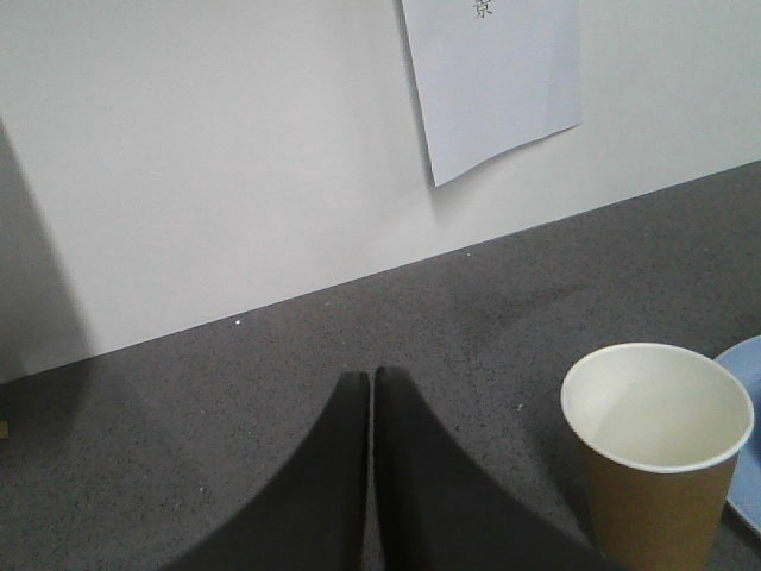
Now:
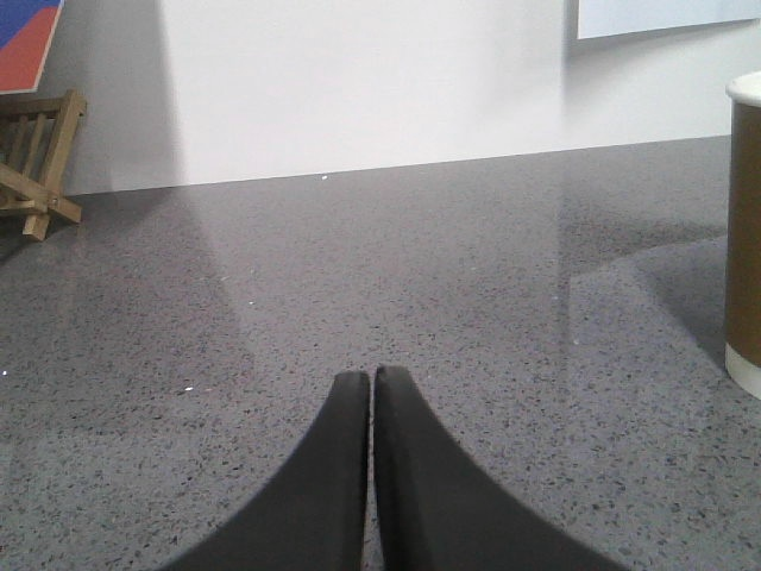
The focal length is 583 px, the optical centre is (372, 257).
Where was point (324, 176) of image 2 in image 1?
[236, 318]
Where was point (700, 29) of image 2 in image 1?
[535, 137]
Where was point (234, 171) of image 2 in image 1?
[147, 331]
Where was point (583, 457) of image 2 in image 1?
out of view
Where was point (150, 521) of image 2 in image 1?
out of view
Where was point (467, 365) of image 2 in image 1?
out of view
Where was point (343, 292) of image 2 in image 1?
hidden
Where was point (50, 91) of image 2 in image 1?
out of view
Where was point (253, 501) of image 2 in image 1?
on the gripper
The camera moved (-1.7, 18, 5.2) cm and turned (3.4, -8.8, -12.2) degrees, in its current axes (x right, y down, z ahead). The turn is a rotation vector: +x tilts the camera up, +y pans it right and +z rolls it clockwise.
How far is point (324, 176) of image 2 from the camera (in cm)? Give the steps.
Same point in image 1: (236, 318)
Lens distortion: small
With the camera's turn undone = (236, 318) rotated by (-3.4, 8.8, 12.2) degrees = (313, 331)
Disparity in y = 331 - 176 = 155 px
Pixels from centre = 331 - 257 = 74 px
Depth = (focal length × move down - pixels from centre × move ahead) / disparity = (583 × 18 - 74 × 5.2) / 155 = (10494 - 384.8) / 155 = 10109.2 / 155 = 65.2 cm
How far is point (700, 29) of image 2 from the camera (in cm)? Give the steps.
Same point in image 1: (535, 137)
Lens distortion: small
With the camera's turn undone = (535, 137) rotated by (-3.4, 8.8, 12.2) degrees = (654, 215)
Disparity in y = 215 - 29 = 186 px
Pixels from centre = 215 - 257 = -42 px
Depth = (focal length × move down - pixels from centre × move ahead) / disparity = (583 × 18 - (-42) × 5.2) / 186 = (10494 - (-218.4)) / 186 = 10712.4 / 186 = 57.6 cm
